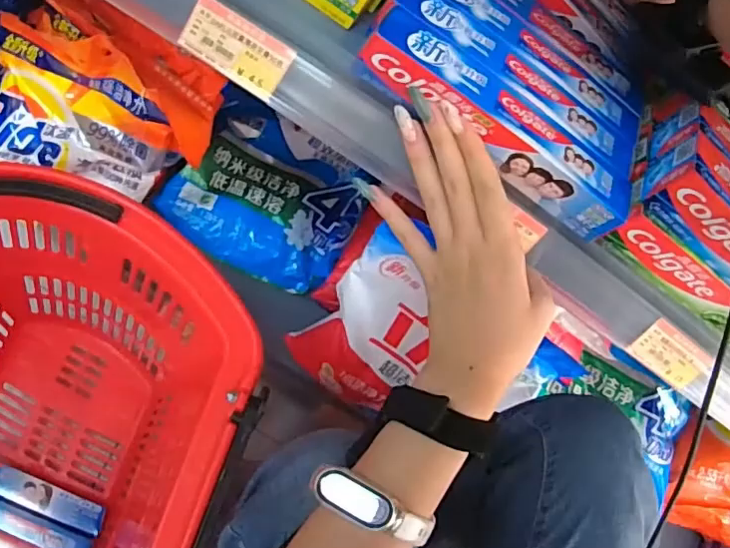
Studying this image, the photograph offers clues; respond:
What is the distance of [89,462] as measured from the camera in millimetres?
662

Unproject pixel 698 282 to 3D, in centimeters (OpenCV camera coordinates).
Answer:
(22.1, 0.8, 36.5)

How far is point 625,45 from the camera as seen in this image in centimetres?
39.5

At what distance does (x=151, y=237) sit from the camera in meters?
0.458

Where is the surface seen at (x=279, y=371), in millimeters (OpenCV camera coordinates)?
(-103, 119, 735)

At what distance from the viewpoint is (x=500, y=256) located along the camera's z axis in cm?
33.6

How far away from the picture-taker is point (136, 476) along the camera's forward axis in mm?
589

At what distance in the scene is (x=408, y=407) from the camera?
330mm

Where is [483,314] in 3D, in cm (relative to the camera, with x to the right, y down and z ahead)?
(6.6, 2.3, 33.7)

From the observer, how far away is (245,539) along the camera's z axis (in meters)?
0.364

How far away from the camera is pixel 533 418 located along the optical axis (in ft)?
1.594

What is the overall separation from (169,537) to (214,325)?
0.167 m

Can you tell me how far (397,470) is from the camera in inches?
12.37
